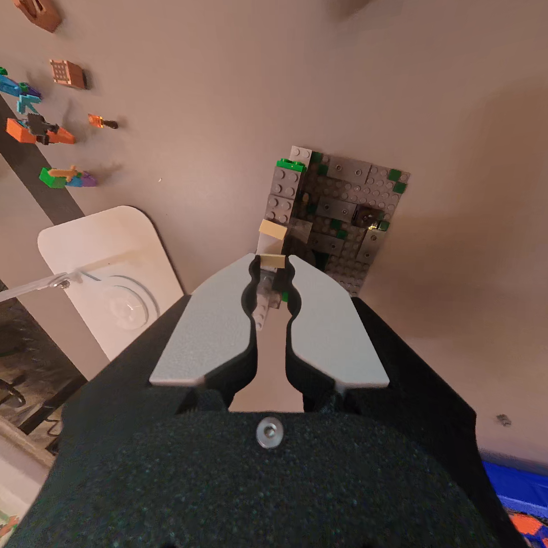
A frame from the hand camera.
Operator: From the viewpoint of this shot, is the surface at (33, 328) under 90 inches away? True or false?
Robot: True
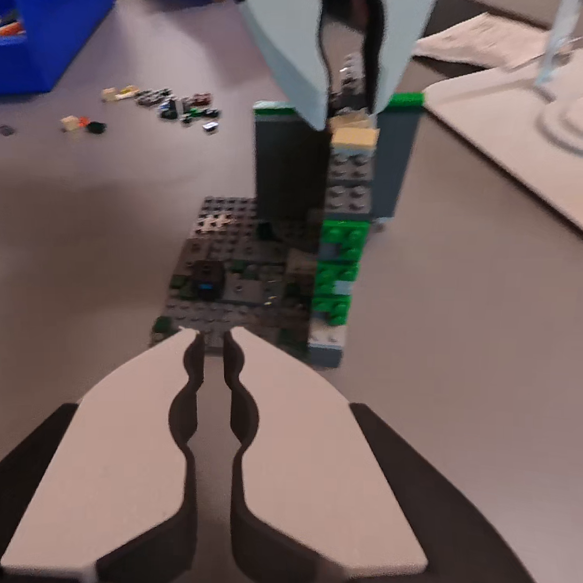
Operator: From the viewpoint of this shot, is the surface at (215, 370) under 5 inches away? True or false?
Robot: False
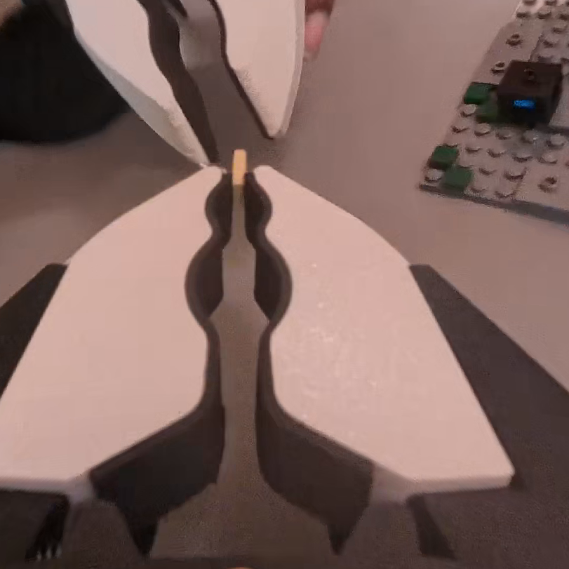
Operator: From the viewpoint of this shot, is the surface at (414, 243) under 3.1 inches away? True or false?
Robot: False
